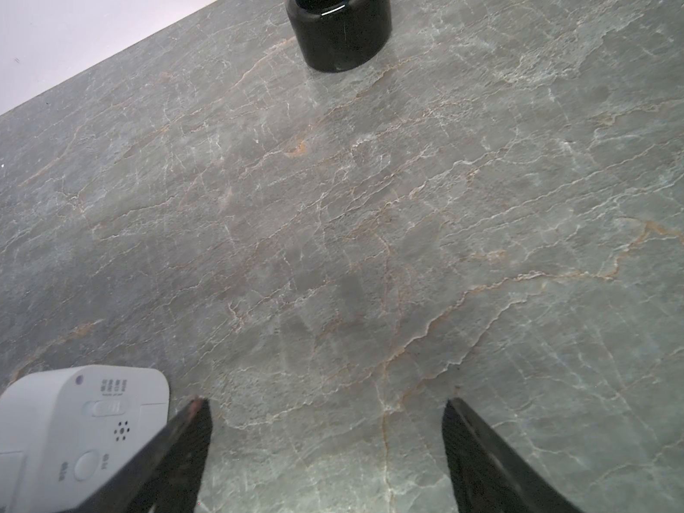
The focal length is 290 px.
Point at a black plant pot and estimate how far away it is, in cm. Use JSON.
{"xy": [342, 29], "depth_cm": 24.4}
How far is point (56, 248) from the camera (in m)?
0.311
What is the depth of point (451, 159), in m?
0.209
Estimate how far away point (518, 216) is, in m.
0.182
